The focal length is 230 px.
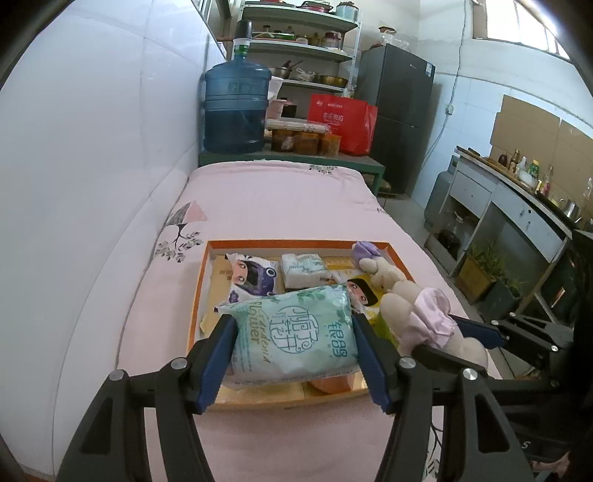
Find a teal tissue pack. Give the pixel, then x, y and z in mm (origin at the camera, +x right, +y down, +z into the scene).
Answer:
[296, 333], at (1, 37, 108)

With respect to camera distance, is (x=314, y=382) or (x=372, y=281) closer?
(x=314, y=382)

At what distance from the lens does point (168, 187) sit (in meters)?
0.447

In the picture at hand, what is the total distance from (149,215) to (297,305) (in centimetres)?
36.7

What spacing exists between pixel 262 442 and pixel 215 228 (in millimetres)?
351

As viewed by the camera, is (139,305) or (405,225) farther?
(405,225)

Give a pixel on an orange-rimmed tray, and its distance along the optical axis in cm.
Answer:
(296,244), 34.3 cm

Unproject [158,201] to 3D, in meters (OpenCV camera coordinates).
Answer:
(-0.275, -0.115, 0.392)

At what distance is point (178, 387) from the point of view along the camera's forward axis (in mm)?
62

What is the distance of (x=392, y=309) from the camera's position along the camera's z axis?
138 mm

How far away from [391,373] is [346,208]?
1.614ft

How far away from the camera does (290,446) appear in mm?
156

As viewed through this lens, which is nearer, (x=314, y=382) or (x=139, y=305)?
(x=314, y=382)

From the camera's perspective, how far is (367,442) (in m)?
0.161

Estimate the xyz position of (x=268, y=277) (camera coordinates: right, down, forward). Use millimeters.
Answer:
(-33, 24, 292)

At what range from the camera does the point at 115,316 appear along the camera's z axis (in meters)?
0.217

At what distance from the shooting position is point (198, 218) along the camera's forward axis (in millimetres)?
421

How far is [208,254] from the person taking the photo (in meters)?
0.313

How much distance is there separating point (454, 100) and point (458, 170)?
102.2cm
